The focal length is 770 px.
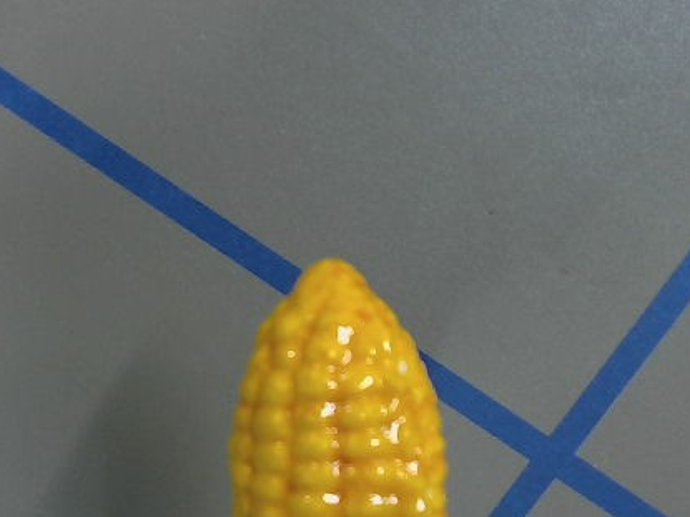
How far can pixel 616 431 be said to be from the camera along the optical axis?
0.847ft

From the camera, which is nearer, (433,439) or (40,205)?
(433,439)

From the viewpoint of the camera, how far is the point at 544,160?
0.829 feet

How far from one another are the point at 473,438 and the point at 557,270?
0.202 ft

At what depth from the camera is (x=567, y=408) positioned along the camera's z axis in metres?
0.26

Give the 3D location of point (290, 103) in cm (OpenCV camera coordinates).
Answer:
(-1.8, -4.9, 24.9)

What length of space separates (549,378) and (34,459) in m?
0.18

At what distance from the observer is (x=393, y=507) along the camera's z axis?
0.13 m

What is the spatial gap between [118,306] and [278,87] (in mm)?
89

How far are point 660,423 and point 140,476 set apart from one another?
174 mm

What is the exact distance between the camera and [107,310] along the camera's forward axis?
250mm

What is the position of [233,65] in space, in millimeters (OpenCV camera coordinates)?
(-36, -62, 248)

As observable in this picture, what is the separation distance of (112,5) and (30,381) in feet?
0.42

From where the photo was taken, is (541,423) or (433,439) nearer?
(433,439)

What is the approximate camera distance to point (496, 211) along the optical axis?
0.25 m

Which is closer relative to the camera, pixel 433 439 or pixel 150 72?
pixel 433 439

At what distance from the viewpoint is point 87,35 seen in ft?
0.81

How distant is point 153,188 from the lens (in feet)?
0.81

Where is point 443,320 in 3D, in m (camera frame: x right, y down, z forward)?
(0.032, 0.020, 0.254)

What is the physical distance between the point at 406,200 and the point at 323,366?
12.6 centimetres

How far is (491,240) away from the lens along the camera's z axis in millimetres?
253
